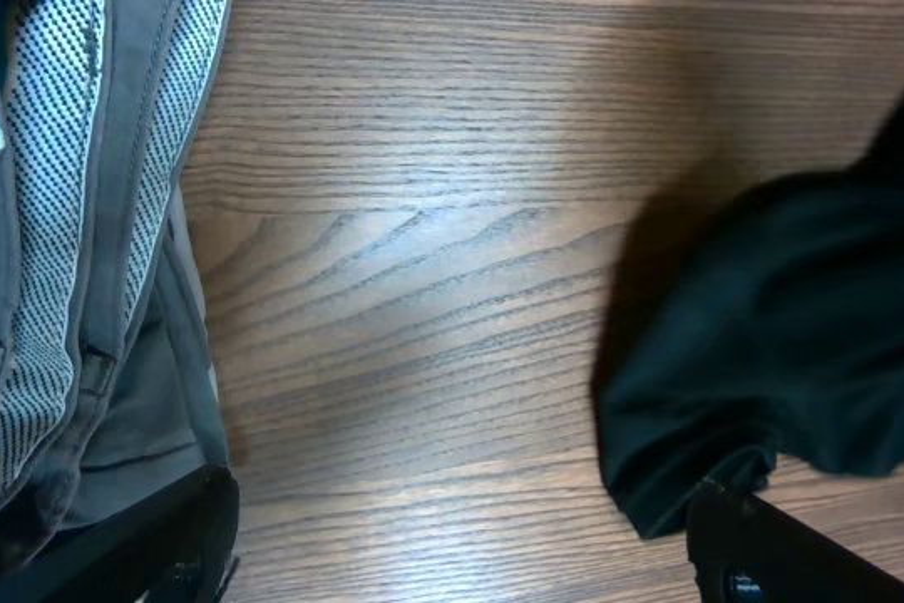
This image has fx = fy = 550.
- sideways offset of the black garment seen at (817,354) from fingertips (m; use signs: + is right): +0.184
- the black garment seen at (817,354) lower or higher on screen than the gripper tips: higher
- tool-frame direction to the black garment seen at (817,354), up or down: down
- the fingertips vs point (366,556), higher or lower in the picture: higher
